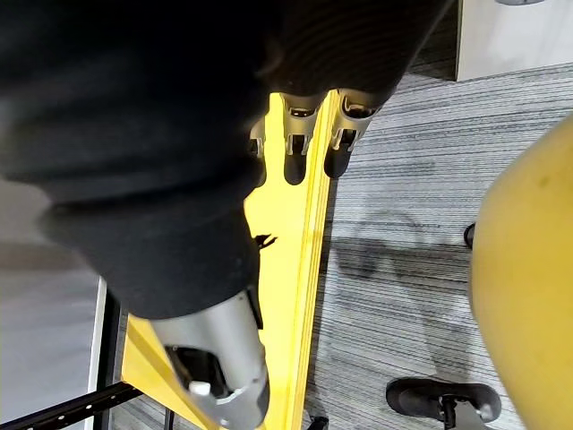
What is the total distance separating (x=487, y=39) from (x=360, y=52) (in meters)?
0.545

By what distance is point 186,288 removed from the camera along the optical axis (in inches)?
2.47

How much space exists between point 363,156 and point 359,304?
0.334 metres

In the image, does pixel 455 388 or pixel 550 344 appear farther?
pixel 455 388

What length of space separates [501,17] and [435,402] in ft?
2.071

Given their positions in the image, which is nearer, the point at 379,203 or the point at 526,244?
the point at 526,244

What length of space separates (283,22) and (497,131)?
0.613 m

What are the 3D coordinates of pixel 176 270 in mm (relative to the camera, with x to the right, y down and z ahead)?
(-22, 10, 60)

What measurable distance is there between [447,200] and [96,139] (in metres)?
0.607

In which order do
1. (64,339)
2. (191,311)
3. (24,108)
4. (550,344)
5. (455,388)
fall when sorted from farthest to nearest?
(64,339)
(455,388)
(550,344)
(191,311)
(24,108)

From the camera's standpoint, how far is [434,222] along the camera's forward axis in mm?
539

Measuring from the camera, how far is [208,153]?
0.053 meters

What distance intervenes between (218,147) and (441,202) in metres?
0.587

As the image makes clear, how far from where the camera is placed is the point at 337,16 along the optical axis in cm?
5.5

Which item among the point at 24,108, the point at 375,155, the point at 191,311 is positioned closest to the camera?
the point at 24,108

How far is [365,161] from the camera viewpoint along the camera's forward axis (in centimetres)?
61.6

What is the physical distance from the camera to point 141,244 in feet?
0.180

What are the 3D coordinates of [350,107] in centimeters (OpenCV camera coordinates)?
(2.8, -4.6, 10.5)

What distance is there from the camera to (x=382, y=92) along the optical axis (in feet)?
0.272

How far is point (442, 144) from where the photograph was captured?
539 millimetres

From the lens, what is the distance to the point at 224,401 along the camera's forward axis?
7.7cm

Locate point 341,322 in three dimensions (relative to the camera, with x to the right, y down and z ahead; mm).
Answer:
(146, 224, 619)

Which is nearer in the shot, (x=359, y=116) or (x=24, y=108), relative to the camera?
(x=24, y=108)
